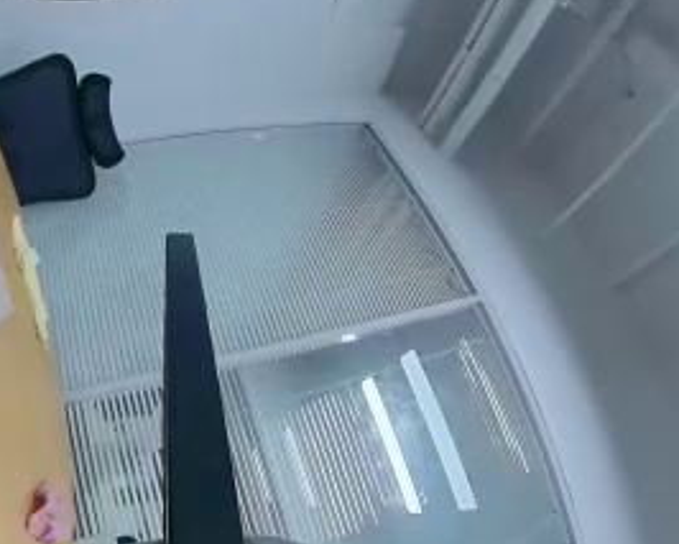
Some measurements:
measured distance the surface at (532, 205) to the surface at (103, 24): 1.8m
measured distance the surface at (555, 246) to the surface at (412, 328): 0.7m
measured distance the surface at (259, 128) to the surface at (353, 284): 0.8m
the surface at (353, 284) camera range: 1.3m
the surface at (103, 24) vs the surface at (259, 128) farther: the surface at (259, 128)
depth to the surface at (555, 246): 1.6m
